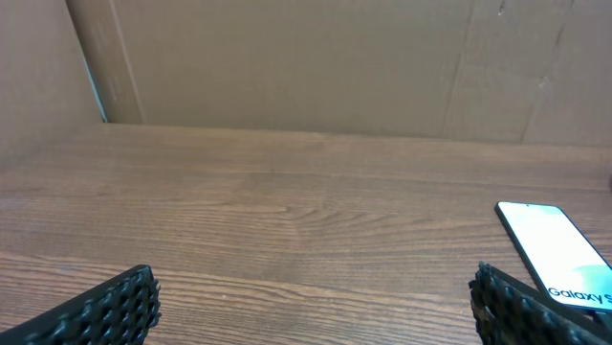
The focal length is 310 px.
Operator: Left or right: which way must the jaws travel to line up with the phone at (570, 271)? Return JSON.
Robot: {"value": "right"}
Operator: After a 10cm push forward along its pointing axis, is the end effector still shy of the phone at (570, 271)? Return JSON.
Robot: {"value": true}
